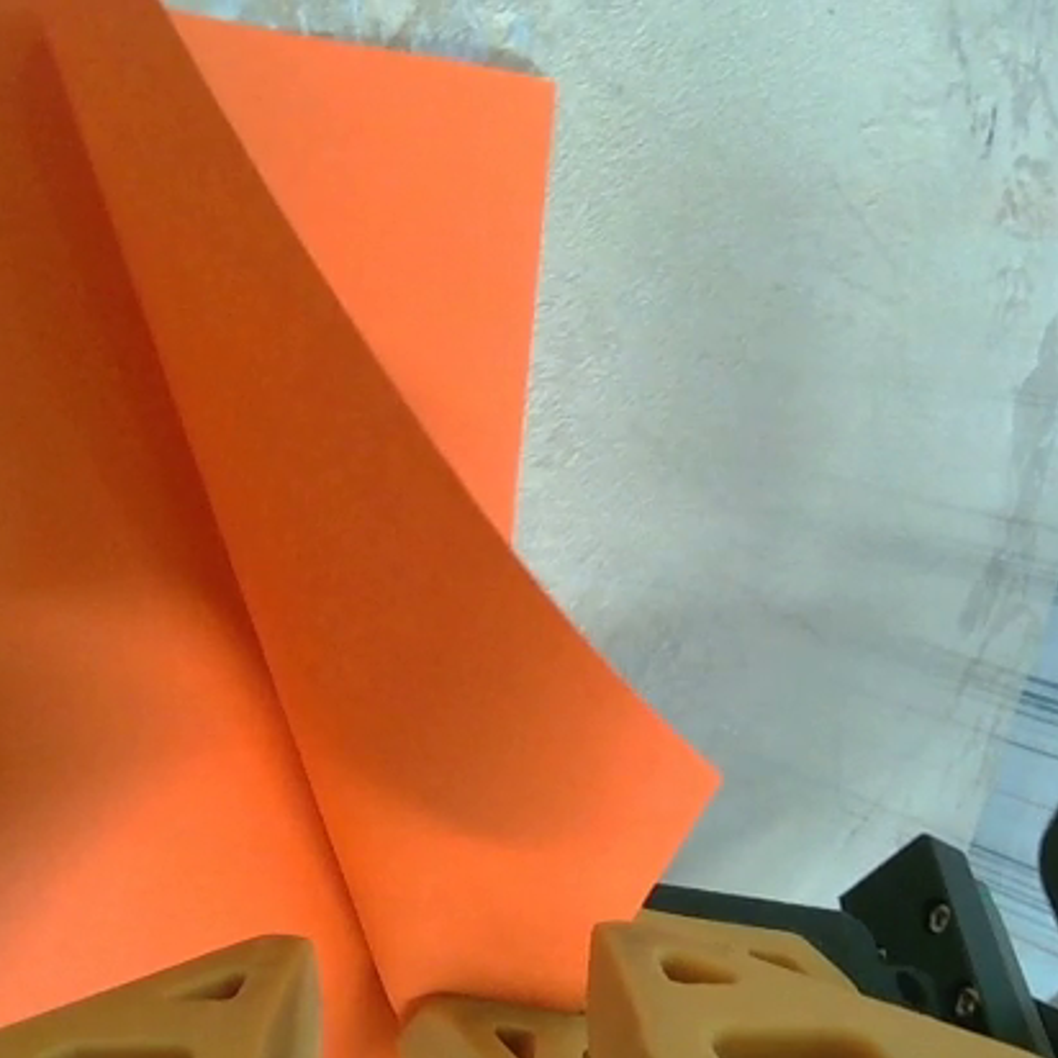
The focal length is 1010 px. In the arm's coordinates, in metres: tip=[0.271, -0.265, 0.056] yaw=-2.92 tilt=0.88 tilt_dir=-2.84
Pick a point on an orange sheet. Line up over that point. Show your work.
Orange sheet: pixel (83, 758)
Going straight down, the gripper lands at: (181, 811)
Offset right in the image ≈ -0.011 m
Offset up in the image ≈ 0.012 m
Image right, in the arm's axes = (cos(yaw), sin(yaw)) = (cos(-2.92), sin(-2.92)) = (-0.976, -0.220)
Image up, in the arm's axes = (-sin(yaw), cos(yaw)) = (0.220, -0.976)
Move = offset right · image right + offset up · image up = -0.011 · (-0.976, -0.220) + 0.012 · (0.220, -0.976) = (0.013, -0.009) m
Target = tip + move = (0.271, -0.265) + (0.013, -0.009) = (0.284, -0.274) m
Length of the move = √(0.013² + (-0.009)²) = 0.016 m
Already lined up (within 0.02 m)? 0.016 < 0.02, so yes
